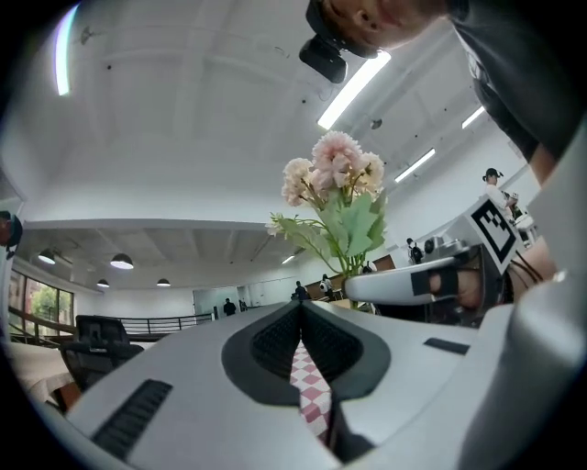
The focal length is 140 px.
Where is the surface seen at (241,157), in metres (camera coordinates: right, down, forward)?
(-1.056, -1.477, 2.367)

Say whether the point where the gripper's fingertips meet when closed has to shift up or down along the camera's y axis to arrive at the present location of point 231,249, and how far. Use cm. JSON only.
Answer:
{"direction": "down", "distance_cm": 56.4}

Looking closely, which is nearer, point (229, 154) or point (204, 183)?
point (204, 183)

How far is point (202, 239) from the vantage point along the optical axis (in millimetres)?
4109

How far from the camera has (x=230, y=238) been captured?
455.2 centimetres

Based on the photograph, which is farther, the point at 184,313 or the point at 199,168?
the point at 184,313

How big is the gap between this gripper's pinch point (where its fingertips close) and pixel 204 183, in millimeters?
2270

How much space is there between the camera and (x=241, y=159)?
2.346 metres

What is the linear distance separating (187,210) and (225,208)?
483 millimetres

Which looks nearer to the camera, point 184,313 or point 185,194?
point 185,194

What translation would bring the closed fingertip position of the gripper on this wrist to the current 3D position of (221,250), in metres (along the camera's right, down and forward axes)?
(-3.036, 0.599, 5.056)

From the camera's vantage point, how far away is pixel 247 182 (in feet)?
7.143

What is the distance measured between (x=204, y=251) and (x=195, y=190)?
412.5 centimetres

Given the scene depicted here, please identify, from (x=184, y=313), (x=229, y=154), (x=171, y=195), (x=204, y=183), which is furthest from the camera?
(x=184, y=313)

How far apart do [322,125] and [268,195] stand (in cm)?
134.6

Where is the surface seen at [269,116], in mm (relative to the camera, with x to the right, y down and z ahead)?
(-468, -2019, 1926)

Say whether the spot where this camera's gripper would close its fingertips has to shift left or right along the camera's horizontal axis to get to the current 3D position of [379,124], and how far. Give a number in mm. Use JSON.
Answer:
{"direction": "right", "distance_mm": 1170}

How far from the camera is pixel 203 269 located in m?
5.333

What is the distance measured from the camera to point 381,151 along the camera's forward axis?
2879mm

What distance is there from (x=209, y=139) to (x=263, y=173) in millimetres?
1202

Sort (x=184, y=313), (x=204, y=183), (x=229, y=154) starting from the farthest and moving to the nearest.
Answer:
1. (x=184, y=313)
2. (x=229, y=154)
3. (x=204, y=183)

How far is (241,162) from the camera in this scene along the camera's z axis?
2321mm

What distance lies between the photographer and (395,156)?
3.058 m

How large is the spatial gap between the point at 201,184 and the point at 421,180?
231.66 inches

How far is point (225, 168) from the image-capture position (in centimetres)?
206.6

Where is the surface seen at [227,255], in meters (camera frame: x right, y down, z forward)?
(-3.045, 0.963, 5.735)

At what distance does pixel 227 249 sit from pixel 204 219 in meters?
4.137
